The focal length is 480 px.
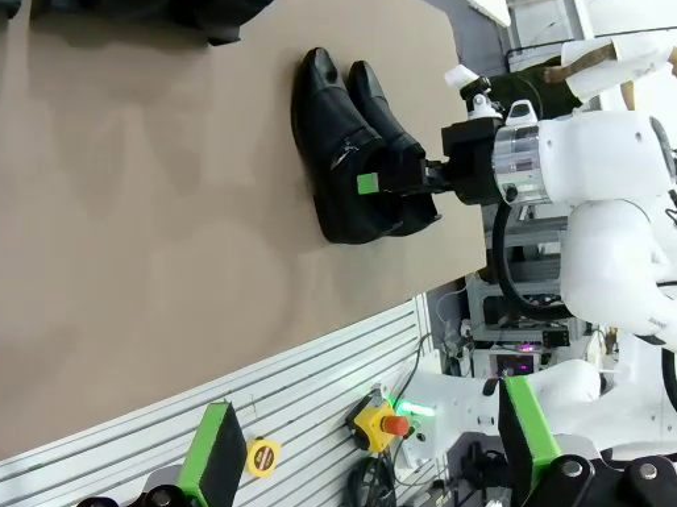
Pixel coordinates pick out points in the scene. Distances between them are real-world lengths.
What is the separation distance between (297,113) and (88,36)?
29.1 centimetres

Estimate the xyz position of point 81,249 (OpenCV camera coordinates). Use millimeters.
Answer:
(-237, -5, 397)

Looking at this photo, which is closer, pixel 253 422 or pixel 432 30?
pixel 253 422

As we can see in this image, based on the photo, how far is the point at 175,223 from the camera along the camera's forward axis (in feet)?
1.56

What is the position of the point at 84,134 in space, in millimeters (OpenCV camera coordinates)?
(-241, -113, 402)

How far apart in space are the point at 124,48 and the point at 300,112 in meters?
0.25

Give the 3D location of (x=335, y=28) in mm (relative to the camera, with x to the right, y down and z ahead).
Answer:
(-8, -352, 693)

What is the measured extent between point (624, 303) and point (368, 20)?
620 mm

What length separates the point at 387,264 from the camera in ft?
2.49

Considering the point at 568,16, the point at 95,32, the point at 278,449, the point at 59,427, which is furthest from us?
the point at 568,16

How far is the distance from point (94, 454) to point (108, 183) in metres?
0.34

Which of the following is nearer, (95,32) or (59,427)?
(59,427)

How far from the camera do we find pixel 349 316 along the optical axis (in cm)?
67.8

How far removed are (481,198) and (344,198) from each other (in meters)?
0.18

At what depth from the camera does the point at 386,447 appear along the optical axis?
904 mm

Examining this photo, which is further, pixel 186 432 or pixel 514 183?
pixel 186 432

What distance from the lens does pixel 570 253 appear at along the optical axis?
43.4 centimetres

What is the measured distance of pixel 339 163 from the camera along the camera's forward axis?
0.58 m

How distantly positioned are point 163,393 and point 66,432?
0.11 metres

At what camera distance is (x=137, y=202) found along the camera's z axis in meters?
0.44

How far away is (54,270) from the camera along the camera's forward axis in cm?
37.5

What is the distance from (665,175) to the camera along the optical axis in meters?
0.37

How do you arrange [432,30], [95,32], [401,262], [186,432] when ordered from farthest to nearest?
[432,30] → [401,262] → [186,432] → [95,32]
